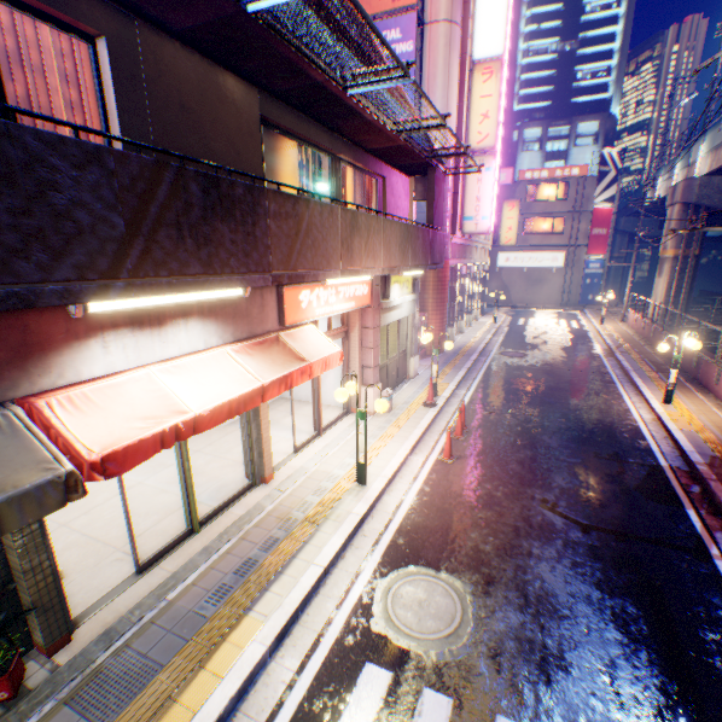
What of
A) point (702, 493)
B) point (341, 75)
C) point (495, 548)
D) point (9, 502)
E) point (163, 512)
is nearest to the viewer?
point (9, 502)

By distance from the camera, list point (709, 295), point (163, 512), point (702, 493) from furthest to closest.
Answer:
point (709, 295), point (702, 493), point (163, 512)

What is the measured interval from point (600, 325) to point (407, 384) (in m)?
20.2

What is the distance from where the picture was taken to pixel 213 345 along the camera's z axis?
232 inches

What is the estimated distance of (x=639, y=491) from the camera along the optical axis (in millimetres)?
8004

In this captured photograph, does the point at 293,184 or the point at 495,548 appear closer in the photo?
the point at 495,548

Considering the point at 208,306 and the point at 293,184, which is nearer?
the point at 208,306

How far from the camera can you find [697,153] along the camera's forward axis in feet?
79.3

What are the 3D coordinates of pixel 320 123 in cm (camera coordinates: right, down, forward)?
(-84, -497, 828)

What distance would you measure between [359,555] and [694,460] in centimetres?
828

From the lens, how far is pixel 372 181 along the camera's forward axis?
11.8 metres

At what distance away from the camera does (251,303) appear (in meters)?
6.58

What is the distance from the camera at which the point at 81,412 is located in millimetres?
4051

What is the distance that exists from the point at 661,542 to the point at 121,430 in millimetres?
8496

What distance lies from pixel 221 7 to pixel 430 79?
47.6 ft

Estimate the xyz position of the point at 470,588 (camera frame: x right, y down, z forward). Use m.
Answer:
(1.64, 3.42, 5.67)

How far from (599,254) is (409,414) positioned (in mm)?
35803

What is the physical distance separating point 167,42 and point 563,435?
11.6m

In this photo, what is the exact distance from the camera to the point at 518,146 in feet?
199

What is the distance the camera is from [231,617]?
5.03 metres

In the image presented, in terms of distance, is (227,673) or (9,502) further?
(227,673)

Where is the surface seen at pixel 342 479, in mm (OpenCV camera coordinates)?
(-396, 2552, 8194)

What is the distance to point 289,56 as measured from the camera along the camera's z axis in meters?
5.59
